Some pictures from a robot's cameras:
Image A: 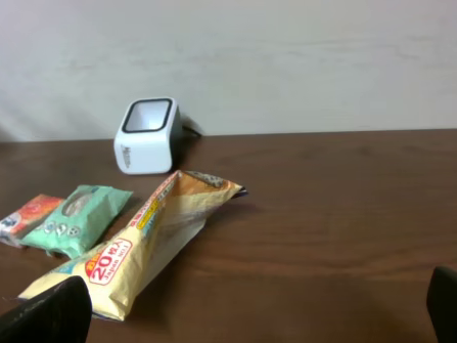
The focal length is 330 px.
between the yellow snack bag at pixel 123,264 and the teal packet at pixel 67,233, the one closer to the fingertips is the yellow snack bag.
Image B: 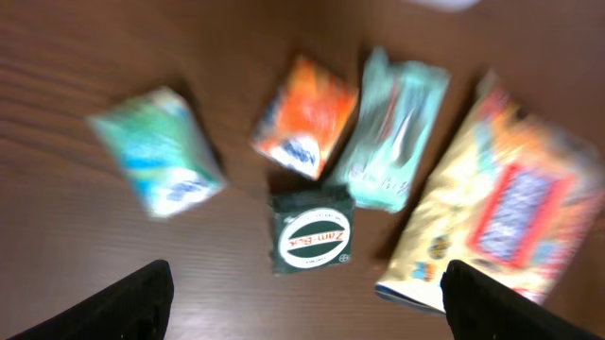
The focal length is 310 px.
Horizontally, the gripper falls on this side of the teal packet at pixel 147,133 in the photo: right
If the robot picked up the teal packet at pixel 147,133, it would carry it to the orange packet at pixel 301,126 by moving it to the right in the frame.
